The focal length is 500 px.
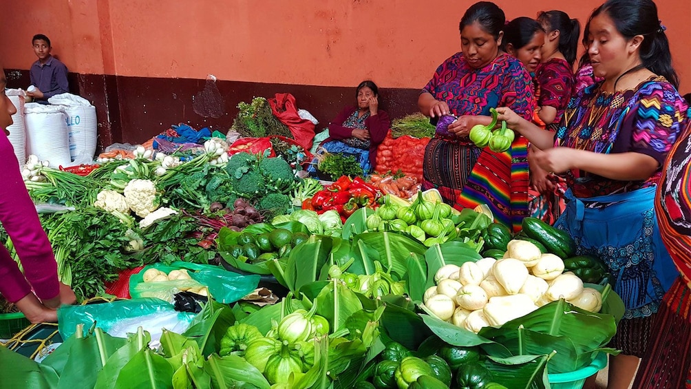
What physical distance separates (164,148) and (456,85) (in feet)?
12.9

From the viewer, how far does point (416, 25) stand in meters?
5.31

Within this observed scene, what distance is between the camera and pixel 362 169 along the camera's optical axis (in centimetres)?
533

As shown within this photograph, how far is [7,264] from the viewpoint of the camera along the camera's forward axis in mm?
1896

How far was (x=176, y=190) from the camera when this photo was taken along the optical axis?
389cm

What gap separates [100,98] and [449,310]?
7.27 metres

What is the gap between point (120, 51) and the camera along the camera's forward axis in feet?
24.3

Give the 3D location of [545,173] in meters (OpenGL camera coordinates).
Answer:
(1.11, 0.12, -2.75)

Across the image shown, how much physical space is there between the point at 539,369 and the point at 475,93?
2.03 m

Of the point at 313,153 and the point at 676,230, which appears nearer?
the point at 676,230

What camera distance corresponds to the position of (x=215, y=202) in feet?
12.7

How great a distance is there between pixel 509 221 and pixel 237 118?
14.7 feet

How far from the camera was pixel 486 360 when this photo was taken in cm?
143

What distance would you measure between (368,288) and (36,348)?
4.10 ft

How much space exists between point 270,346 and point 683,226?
3.47 feet

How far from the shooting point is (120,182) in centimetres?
385

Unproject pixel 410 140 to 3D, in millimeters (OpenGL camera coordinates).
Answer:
(659, 544, -5039)

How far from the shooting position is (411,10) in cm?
532

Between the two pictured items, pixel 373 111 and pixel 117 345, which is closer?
pixel 117 345

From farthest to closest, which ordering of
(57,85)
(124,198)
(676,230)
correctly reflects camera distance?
1. (57,85)
2. (124,198)
3. (676,230)

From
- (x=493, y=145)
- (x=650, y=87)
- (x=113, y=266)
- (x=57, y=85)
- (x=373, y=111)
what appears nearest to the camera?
(x=650, y=87)

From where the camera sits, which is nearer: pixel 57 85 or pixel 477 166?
pixel 477 166

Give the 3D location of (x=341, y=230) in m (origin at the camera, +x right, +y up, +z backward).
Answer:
(-0.02, -0.18, -2.53)
